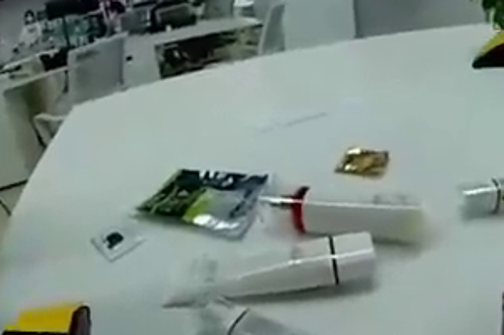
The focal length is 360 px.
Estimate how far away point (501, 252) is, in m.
0.28
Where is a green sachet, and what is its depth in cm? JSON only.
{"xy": [195, 200], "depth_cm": 42.1}
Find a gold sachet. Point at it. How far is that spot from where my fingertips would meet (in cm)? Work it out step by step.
Where the fingertips would meet: pixel (286, 274), depth ≈ 12.4 cm
Gold sachet: pixel (359, 163), depth ≈ 46.8 cm
Ahead = object depth - fingertip depth = 46.8 - 12.4 = 34.4 cm
Right of the fingertips ≈ 9.0 cm
Down from the fingertips ≈ -1.5 cm
Distance = sqrt(ahead^2 + right^2 + down^2) = sqrt(34.4^2 + 9.0^2 + (-1.5)^2) = 35.6 cm
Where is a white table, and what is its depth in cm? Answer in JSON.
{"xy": [253, 96], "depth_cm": 80.0}
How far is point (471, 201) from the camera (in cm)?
33.6
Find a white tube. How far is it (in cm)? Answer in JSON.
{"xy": [278, 272], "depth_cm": 28.0}
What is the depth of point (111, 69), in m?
1.77
